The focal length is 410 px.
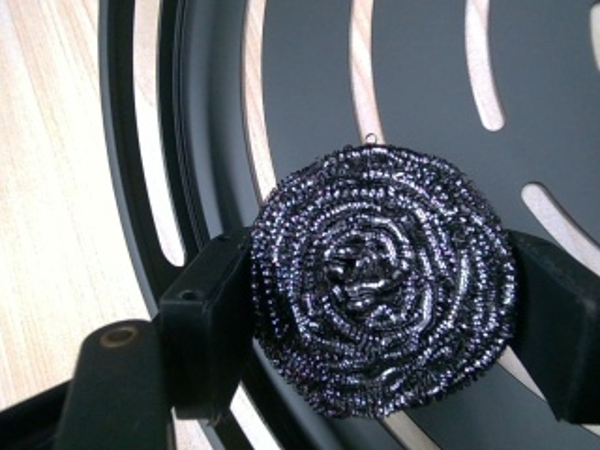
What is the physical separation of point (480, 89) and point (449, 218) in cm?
8.2

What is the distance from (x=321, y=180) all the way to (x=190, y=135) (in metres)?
0.091

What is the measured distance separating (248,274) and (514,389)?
9.2cm

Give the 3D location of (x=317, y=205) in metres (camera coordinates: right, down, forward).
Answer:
(0.003, -0.004, 0.075)

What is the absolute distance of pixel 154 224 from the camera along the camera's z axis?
0.154 meters

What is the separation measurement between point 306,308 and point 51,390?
13.5cm

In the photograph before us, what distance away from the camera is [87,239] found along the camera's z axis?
0.528 ft

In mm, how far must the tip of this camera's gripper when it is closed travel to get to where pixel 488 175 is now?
51

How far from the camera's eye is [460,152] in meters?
0.129

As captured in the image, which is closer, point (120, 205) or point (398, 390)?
point (398, 390)

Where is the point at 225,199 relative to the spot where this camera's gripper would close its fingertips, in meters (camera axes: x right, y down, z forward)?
(-0.045, -0.017, 0.035)

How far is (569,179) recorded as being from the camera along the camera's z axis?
0.396 ft

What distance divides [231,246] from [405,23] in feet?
0.340

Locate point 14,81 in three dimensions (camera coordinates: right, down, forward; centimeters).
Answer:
(-11.6, -5.9, 17.7)

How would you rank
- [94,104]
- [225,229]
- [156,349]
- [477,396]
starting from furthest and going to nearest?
[94,104]
[225,229]
[477,396]
[156,349]

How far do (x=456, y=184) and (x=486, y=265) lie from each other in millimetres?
15

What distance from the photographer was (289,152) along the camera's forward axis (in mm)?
144

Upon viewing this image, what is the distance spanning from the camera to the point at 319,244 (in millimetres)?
73

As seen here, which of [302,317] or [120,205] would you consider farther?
[120,205]

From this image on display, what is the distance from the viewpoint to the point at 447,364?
0.221ft

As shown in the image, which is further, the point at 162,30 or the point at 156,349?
the point at 162,30

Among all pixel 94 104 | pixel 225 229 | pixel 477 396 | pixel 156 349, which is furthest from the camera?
pixel 94 104

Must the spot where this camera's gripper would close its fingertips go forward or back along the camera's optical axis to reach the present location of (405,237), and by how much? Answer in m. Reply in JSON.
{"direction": "back", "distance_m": 0.042}

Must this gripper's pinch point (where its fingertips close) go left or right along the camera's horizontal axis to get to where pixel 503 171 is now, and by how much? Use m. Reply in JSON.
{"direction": "right", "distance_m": 0.047}

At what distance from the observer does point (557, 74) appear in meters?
0.124

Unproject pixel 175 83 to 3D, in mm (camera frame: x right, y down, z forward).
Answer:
(-46, -52, 155)

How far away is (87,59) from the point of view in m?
0.169
